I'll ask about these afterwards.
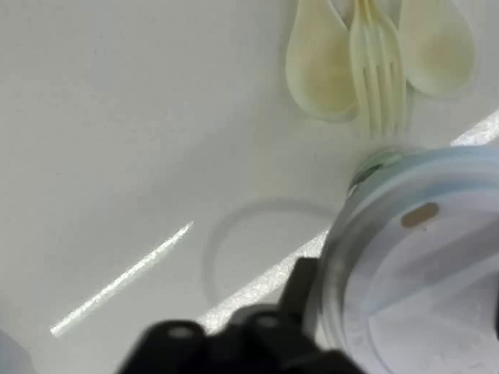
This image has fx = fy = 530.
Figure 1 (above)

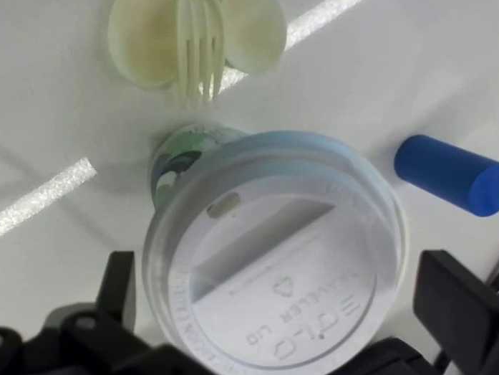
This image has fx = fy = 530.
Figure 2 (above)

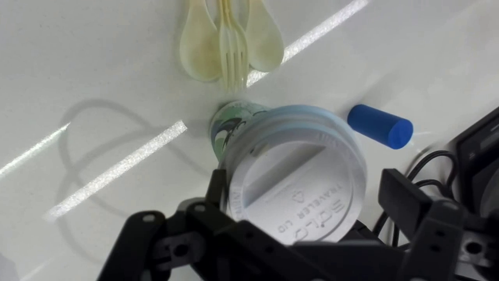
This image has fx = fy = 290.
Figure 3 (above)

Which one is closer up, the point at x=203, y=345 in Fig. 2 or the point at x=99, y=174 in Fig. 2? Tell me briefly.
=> Should be the point at x=203, y=345 in Fig. 2.
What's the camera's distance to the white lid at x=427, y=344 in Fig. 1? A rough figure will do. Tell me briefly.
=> I'd say 6 inches.
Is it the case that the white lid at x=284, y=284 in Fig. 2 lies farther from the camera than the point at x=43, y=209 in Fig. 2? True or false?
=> False
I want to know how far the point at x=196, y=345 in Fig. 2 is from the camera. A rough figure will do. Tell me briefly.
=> Roughly 7 inches.
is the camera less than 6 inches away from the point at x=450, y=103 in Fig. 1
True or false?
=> False
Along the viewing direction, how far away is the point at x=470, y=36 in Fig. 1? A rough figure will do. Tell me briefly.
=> It's 9 inches away.
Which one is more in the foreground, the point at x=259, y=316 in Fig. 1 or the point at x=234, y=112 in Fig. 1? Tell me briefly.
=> Should be the point at x=259, y=316 in Fig. 1.
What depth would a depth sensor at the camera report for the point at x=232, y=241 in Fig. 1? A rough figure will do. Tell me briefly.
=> That's 11 inches.
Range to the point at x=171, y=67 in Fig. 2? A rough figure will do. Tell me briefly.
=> Roughly 10 inches.
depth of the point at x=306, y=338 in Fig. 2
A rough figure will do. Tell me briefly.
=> Around 7 inches.
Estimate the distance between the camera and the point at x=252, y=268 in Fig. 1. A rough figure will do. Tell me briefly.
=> About 11 inches.
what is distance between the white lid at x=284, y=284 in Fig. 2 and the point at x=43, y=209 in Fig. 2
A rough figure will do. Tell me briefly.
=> Best guess: 6 inches.
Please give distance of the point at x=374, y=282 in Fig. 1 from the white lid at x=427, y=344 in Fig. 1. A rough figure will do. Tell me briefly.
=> 1 inch
